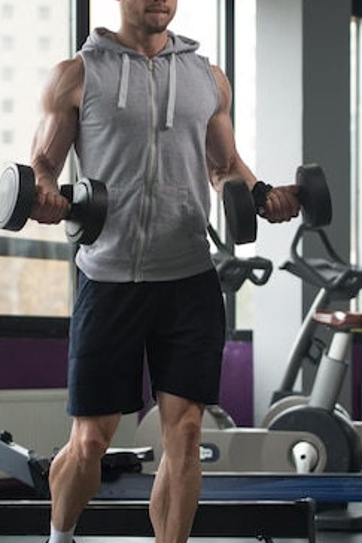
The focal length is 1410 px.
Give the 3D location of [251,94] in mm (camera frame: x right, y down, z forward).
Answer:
(388, -982, 7815)

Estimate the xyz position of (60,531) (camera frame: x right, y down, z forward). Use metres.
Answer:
(-0.29, 0.63, 3.41)

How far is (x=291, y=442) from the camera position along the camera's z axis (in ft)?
18.8

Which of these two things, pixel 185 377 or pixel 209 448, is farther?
pixel 209 448

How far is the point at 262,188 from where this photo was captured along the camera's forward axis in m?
3.37

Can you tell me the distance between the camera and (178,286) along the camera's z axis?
334 centimetres

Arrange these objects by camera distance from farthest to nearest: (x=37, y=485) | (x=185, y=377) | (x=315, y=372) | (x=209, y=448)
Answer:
(x=315, y=372), (x=209, y=448), (x=37, y=485), (x=185, y=377)

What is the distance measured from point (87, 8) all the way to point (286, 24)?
1.09m

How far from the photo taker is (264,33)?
7.38 m

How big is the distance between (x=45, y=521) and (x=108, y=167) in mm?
943

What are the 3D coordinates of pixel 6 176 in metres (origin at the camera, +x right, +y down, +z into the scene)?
(-0.39, -0.21, 3.17)

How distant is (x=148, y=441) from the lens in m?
6.08

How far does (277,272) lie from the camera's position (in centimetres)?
729

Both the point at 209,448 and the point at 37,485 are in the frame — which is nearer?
the point at 37,485

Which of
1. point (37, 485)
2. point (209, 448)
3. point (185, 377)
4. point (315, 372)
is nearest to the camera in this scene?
point (185, 377)

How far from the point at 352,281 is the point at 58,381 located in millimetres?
1576

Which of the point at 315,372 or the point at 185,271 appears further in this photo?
the point at 315,372

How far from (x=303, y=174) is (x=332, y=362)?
96.7 inches

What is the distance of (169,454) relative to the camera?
3293 mm

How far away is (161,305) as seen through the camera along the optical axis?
334 cm

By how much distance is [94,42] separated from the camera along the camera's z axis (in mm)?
3402

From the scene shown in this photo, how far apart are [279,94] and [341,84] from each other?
378 millimetres

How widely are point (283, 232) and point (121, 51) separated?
3.98 metres
